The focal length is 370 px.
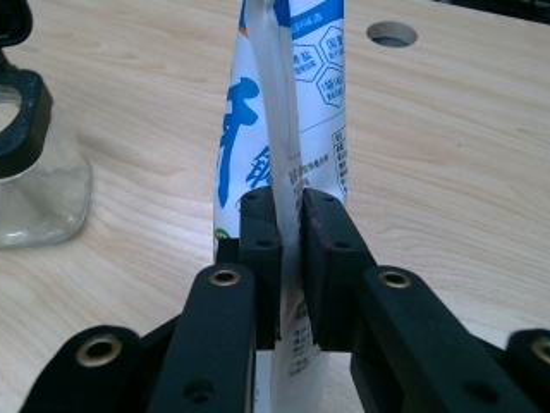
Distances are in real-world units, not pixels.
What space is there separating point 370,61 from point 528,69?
13.8 centimetres

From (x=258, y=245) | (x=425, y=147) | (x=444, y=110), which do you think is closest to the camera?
(x=258, y=245)

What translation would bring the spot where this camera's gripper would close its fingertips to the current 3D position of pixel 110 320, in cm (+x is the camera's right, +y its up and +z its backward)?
(-9.6, -5.8, -9.4)

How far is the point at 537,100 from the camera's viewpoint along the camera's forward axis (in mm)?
319

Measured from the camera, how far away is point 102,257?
0.230 meters

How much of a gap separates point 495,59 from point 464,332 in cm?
37.5

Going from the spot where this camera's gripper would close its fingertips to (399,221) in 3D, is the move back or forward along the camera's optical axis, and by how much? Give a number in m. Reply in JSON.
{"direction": "forward", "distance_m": 0.135}

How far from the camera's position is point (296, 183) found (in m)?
0.094

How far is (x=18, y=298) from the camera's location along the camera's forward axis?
0.701 ft

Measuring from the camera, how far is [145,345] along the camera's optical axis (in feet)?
0.202

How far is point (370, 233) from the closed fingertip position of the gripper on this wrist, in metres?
0.142

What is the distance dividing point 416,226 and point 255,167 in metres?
0.168

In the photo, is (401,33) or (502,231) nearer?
(502,231)

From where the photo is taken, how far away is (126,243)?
23.6 cm

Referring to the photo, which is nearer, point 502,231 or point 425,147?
point 502,231

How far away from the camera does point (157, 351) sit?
0.063 meters

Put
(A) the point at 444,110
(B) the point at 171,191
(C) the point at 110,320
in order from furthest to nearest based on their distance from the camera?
(A) the point at 444,110 > (B) the point at 171,191 > (C) the point at 110,320

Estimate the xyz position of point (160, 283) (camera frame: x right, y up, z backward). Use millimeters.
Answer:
(-69, -46, -221)

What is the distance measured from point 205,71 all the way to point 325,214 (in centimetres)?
29.4

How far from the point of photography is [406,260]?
0.231m

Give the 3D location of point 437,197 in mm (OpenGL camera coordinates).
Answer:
(110, 6, -260)

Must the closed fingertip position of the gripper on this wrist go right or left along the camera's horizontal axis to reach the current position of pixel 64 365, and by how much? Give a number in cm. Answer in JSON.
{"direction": "left", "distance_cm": 3.4}

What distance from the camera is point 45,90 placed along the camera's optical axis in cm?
20.8

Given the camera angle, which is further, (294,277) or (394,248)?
(394,248)

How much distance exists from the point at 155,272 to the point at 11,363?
0.088 metres

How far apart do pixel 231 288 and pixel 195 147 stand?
9.18 inches

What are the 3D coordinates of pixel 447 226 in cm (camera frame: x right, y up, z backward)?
(11.1, -1.3, -24.6)
